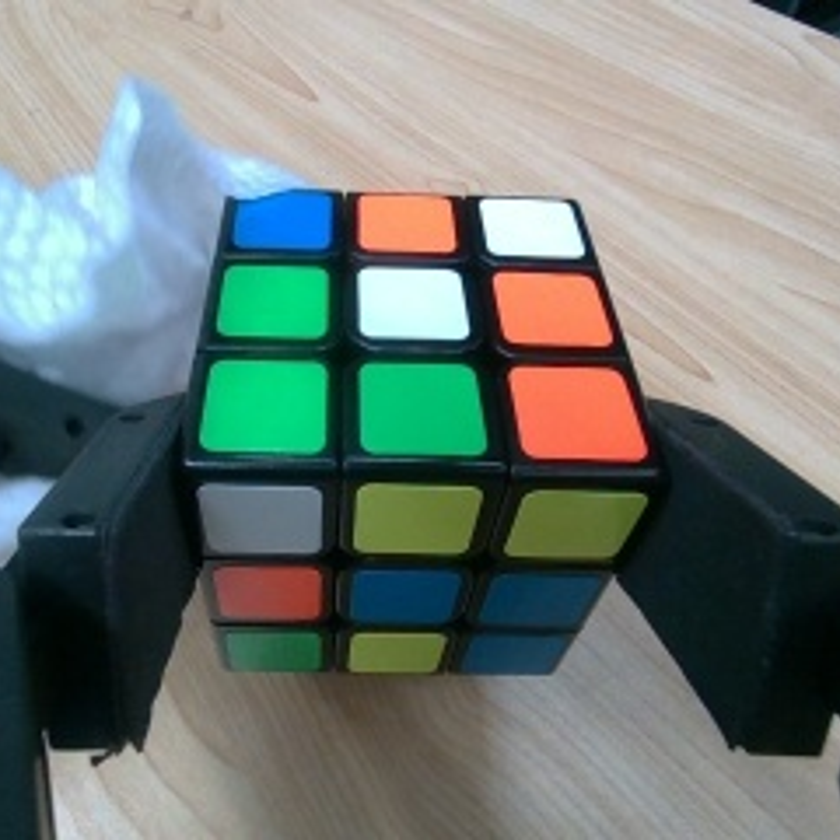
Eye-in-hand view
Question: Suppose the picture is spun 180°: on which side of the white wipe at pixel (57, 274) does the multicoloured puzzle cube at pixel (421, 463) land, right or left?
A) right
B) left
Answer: B

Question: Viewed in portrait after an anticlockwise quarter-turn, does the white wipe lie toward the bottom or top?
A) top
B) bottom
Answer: B

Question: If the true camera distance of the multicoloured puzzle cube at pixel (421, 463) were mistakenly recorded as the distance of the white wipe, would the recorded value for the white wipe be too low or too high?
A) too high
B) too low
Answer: B

